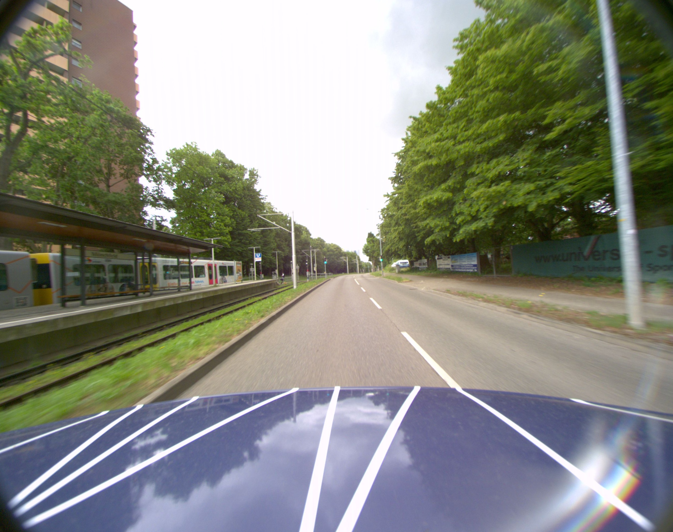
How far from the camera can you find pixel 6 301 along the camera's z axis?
9696 mm

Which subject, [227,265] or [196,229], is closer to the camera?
[227,265]

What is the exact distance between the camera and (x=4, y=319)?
7979 mm

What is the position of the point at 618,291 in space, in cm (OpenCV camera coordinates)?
(998, 81, 840)

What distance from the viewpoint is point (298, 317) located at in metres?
8.02

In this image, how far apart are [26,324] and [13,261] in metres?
6.37

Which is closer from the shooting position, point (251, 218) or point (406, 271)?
point (406, 271)

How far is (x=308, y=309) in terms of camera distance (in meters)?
9.55

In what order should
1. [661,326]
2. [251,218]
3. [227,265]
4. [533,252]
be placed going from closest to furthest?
[661,326], [533,252], [227,265], [251,218]

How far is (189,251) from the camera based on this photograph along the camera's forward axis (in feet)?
49.5

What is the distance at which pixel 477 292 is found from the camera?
1151cm

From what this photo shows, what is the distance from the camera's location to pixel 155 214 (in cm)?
2529

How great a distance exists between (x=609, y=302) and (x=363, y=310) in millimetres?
7741

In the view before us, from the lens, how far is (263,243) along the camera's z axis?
153 feet

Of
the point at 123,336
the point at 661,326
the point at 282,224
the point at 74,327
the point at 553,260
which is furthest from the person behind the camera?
the point at 282,224

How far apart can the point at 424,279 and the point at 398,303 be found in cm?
1296

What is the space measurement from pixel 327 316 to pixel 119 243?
34.1 ft

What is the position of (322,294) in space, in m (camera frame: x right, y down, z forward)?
(-0.99, 1.60, 14.78)

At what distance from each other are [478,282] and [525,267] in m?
2.74

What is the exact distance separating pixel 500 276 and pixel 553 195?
12046 mm

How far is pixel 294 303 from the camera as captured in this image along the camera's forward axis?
10213 millimetres

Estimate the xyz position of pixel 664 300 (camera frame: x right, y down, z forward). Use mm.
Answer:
(9370, 915, 6772)

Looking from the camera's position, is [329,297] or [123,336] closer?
[123,336]
